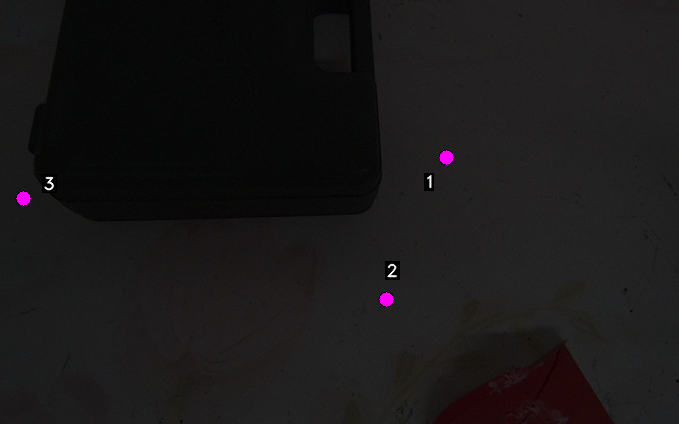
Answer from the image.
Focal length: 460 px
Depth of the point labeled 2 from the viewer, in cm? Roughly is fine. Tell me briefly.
Looking through the camera, the point labeled 2 is about 31 centimeters away.

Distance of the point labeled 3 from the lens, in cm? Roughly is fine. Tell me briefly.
Looking through the camera, the point labeled 3 is about 33 centimeters away.

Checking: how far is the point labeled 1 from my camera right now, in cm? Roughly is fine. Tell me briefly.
The distance from the camera to the point labeled 1 is 34 centimeters.

